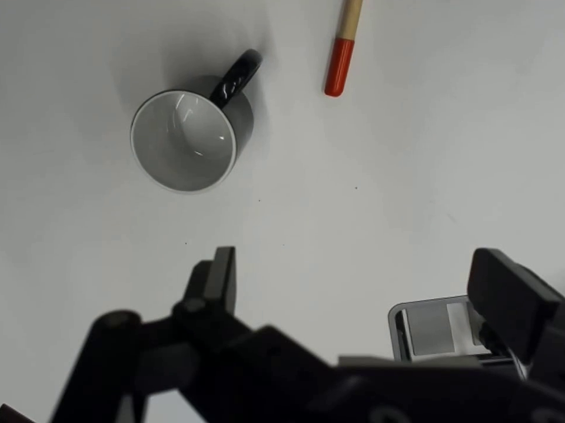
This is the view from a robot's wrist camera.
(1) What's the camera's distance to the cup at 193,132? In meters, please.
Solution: ~0.420 meters
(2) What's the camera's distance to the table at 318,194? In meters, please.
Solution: ~0.435 meters
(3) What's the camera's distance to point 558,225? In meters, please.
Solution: ~0.427 meters
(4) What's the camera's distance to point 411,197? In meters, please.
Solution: ~0.428 meters
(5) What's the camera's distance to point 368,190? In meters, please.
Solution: ~0.429 meters
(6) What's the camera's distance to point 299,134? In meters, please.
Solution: ~0.413 meters
